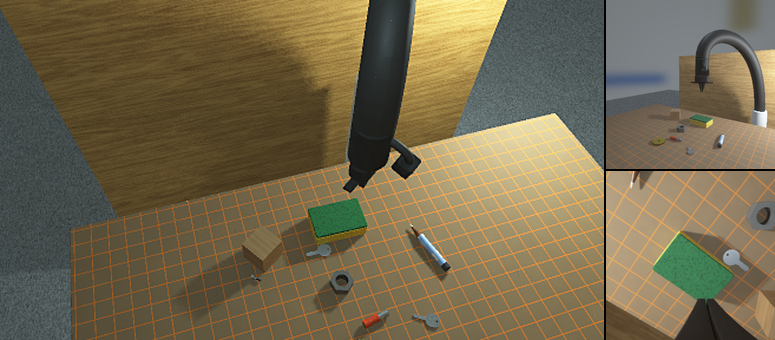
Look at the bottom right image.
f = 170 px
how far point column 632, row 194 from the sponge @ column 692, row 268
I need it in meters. ~0.141 m
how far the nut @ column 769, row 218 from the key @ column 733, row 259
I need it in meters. ~0.080 m
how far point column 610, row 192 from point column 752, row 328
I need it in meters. ~0.341 m
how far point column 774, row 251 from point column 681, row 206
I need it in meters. ~0.167 m
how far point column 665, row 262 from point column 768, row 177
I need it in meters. ~0.193 m
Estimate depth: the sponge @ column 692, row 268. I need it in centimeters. 24.7 cm from the camera.
